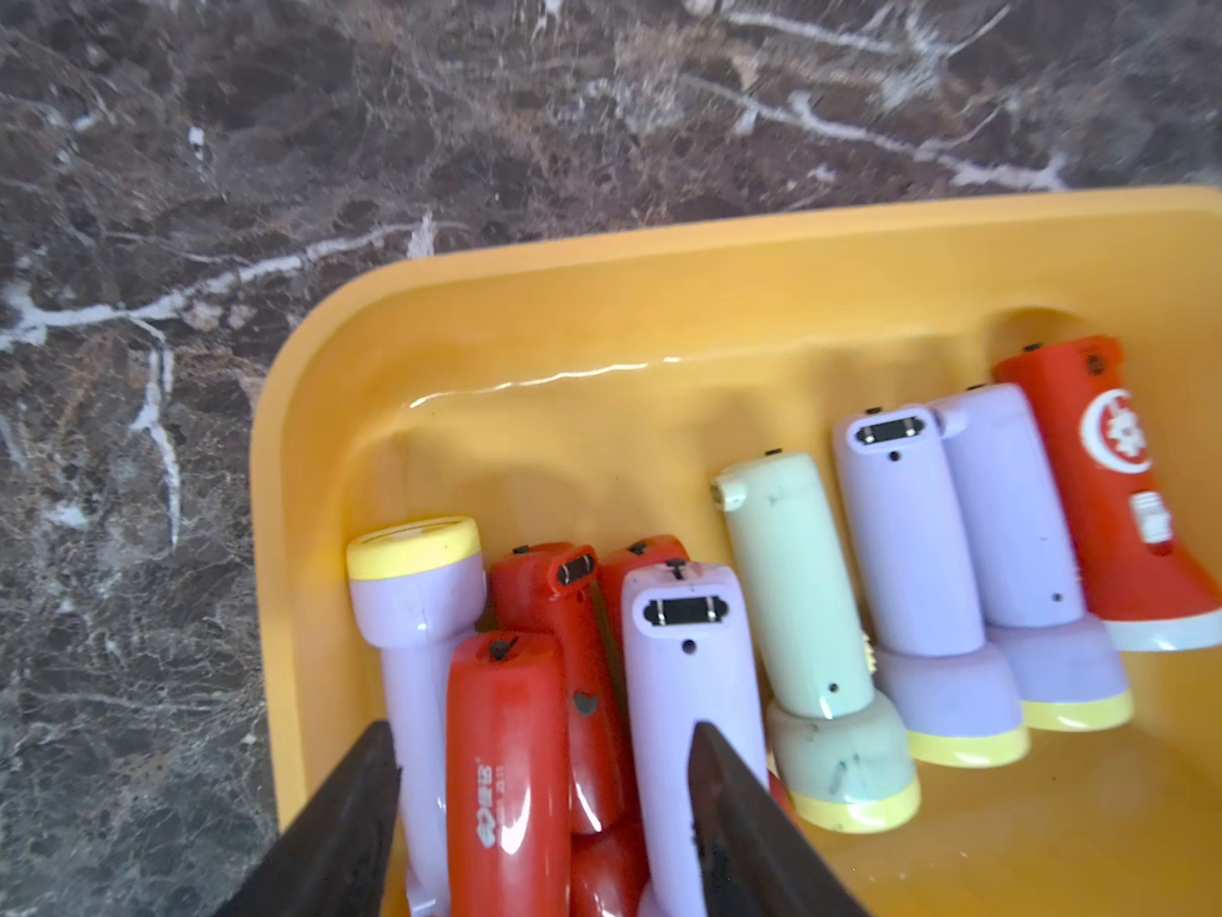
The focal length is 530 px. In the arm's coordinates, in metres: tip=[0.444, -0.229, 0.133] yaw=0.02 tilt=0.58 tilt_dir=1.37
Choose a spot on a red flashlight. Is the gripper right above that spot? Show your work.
Red flashlight: at (539, 580)
Spot straight below the gripper: (515, 659)
Error right in the picture ≈ 0.010 m
Error up in the picture ≈ 0.016 m
Picture right, in the arm's axes = (cos(yaw), sin(yaw)) = (cos(0.02), sin(0.02)) = (1.000, 0.020)
Picture up, in the arm's axes = (-sin(yaw), cos(yaw)) = (-0.020, 1.000)
Move = error right × picture right + error up × picture up = 0.010 × (1.000, 0.020) + 0.016 × (-0.020, 1.000) = (0.010, 0.016) m
New position = tip + move = (0.444, -0.229) + (0.010, 0.016) = (0.454, -0.213) m
Distance to move = √(0.010² + 0.016²) = 0.019 m
Lined up (within 0.02 m)? 0.019 < 0.02, so yes
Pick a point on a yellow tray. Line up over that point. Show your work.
Yellow tray: at (534, 386)
Spot straight below the gripper: (515, 659)
Error right in the picture ≈ 0.013 m
Error up in the picture ≈ 0.084 m
Picture right, in the arm's axes = (cos(yaw), sin(yaw)) = (cos(0.02), sin(0.02)) = (1.000, 0.020)
Picture up, in the arm's axes = (-sin(yaw), cos(yaw)) = (-0.020, 1.000)
Move = error right × picture right + error up × picture up = 0.013 × (1.000, 0.020) + 0.084 × (-0.020, 1.000) = (0.011, 0.084) m
New position = tip + move = (0.444, -0.229) + (0.011, 0.084) = (0.455, -0.145) m
Distance to move = √(0.011² + 0.084²) = 0.085 m
Lined up before moving (within 0.02 m)? 0.085 ≥ 0.02, so no
